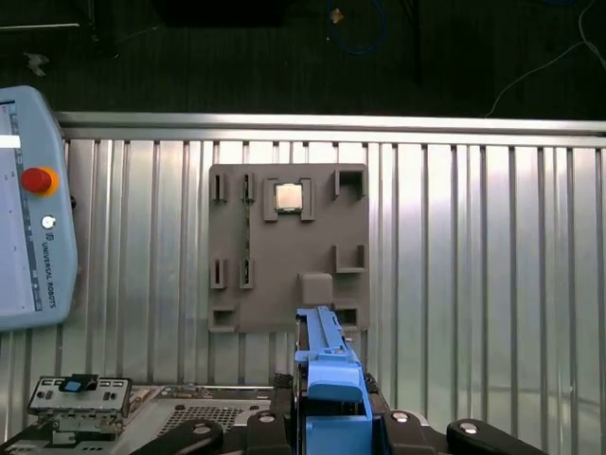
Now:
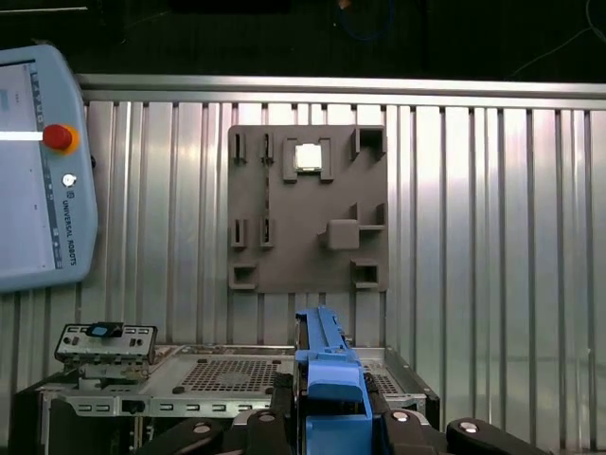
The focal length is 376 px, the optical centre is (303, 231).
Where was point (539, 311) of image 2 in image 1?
[520, 350]
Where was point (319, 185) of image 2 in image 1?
[299, 225]
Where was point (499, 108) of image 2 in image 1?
[481, 145]
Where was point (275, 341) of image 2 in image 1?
[255, 381]
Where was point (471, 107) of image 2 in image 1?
[453, 144]
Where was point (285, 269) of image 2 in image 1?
[266, 309]
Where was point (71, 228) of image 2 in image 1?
[50, 271]
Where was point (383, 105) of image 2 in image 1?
[365, 143]
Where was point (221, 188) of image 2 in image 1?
[202, 226]
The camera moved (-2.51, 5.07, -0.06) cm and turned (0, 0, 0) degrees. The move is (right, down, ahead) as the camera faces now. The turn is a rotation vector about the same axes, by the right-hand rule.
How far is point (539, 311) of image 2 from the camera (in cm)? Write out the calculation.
In image 1: (520, 350)
Lens distortion: small
With the camera's turn undone = (520, 350) rotated by (0, 0, 0) degrees = (520, 350)
Parallax in y = 350 - 311 = 39 px
Pixels from centre = 350 - 231 = 119 px
Depth = (focal length · move down - pixels from centre · move ahead) / parallax = (376 · 5.07 - 119 · (-0.06)) / 39 = (1906.32 - (-7.14)) / 39 = 1913.46 / 39 = 49.1 cm
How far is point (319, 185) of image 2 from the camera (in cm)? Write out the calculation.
In image 1: (299, 225)
Lens distortion: small
With the camera's turn undone = (299, 225) rotated by (0, 0, 0) degrees = (299, 225)
Parallax in y = 225 - 185 = 40 px
Pixels from centre = 225 - 231 = -6 px
Depth = (focal length · move down - pixels from centre · move ahead) / parallax = (376 · 5.07 - (-6) · (-0.06)) / 40 = (1906.32 - 0.36) / 40 = 1905.96 / 40 = 47.6 cm
